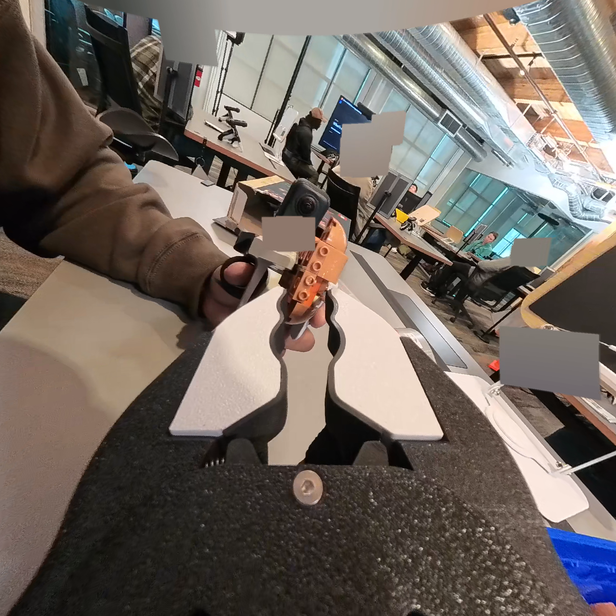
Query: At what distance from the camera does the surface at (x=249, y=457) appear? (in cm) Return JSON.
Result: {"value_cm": 5.8}
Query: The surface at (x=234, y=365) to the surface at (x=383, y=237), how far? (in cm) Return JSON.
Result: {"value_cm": 280.7}
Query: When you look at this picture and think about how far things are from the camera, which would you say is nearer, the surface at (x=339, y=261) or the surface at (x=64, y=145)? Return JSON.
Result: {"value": "surface at (x=339, y=261)"}
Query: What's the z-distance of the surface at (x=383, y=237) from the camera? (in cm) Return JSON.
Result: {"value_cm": 266.6}
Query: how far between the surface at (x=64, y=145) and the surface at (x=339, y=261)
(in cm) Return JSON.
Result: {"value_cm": 28.9}
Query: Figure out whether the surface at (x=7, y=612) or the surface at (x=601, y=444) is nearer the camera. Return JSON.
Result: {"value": "surface at (x=7, y=612)"}
